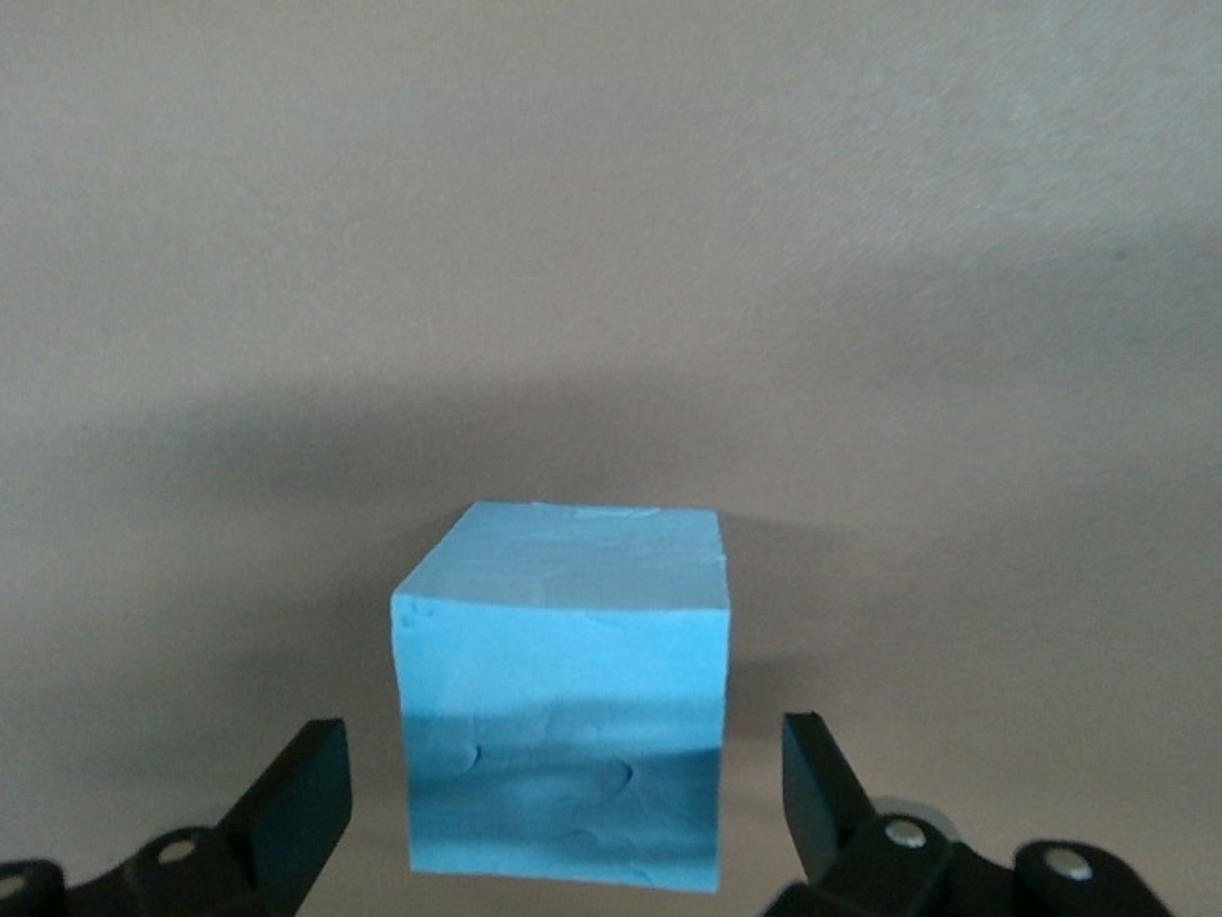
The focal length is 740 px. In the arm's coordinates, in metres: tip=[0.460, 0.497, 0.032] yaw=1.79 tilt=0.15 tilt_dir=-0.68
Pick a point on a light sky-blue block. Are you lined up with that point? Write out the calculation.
Light sky-blue block: pixel (564, 690)
Where the gripper would land: (567, 730)
Error right in the picture ~ 0.006 m
Error up in the picture ~ 0.028 m
Picture right, in the arm's axes = (cos(yaw), sin(yaw)) = (cos(1.79), sin(1.79)) = (-0.217, 0.976)
Picture up, in the arm's axes = (-sin(yaw), cos(yaw)) = (-0.976, -0.217)
Move = error right * picture right + error up * picture up = 0.006 * (-0.217, 0.976) + 0.028 * (-0.976, -0.217) = (-0.029, 0.000) m
Goal = tip + move = (0.460, 0.497) + (-0.029, 0.000) = (0.431, 0.497) m
Length of the move = sqrt((-0.029)**2 + 0.000**2) = 0.029 m
Lined up (within 0.02 m)? 0.029 >= 0.02, so no
